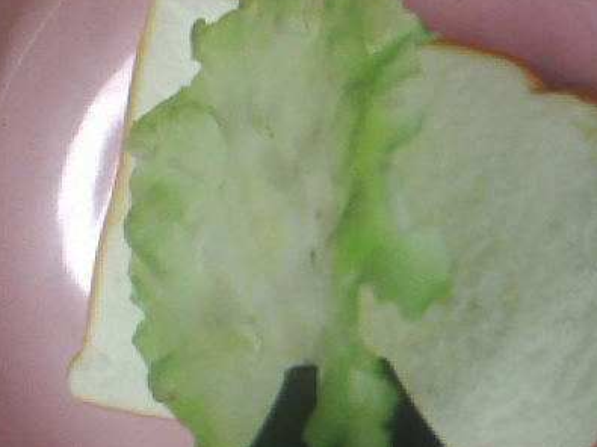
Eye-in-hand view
how far is point (117, 280) from point (558, 299) in real life
Measure in millimetres.
101
How far back from the lens is point (117, 280)? Measure in millimetres.
179
How much distance separates the camera from point (5, 269)? Measure in millimetres.
196
How far from the camera would you say point (469, 9) is? Measure in millimetres.
178
From this vantage point, how far off is point (38, 283)? Measure in millimetres.
198
What distance is point (558, 299) from the camera at? Measure in millimetres.
168
Depth to point (579, 428), please. Measure in millimetres.
171
